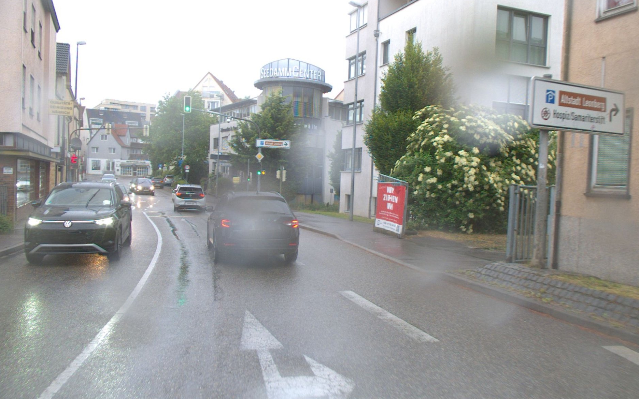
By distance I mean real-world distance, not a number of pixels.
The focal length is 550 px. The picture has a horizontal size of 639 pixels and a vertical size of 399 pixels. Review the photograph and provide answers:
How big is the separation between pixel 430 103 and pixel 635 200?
14517 millimetres

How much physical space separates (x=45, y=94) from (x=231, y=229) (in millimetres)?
20717

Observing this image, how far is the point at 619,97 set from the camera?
932 centimetres

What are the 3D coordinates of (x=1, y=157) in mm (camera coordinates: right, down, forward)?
(-10440, -1323, 18261)

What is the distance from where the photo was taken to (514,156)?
69.9 feet

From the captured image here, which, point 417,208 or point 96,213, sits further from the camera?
point 417,208

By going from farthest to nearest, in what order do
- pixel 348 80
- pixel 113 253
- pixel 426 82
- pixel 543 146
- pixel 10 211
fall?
1. pixel 348 80
2. pixel 426 82
3. pixel 543 146
4. pixel 10 211
5. pixel 113 253

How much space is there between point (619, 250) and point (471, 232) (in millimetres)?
10640

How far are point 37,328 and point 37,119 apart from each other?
2033 cm

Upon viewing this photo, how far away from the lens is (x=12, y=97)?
59.2ft

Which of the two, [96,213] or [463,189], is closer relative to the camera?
[96,213]

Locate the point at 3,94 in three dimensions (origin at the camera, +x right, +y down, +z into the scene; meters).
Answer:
(-10.24, -3.25, 18.02)

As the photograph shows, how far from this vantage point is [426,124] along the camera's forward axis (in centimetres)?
2112

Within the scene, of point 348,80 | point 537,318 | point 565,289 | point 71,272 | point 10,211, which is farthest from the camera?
point 348,80

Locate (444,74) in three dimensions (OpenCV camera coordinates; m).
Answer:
(5.42, -5.15, 23.77)

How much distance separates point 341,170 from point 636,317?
3739 centimetres

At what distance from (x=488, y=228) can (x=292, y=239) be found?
12638mm

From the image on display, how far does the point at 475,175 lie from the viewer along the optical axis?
1908 cm

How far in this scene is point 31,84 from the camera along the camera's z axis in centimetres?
2177

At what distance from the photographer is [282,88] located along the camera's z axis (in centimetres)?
6092

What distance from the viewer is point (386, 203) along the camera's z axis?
1928 cm

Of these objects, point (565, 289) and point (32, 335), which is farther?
point (565, 289)

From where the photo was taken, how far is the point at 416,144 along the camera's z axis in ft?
72.4
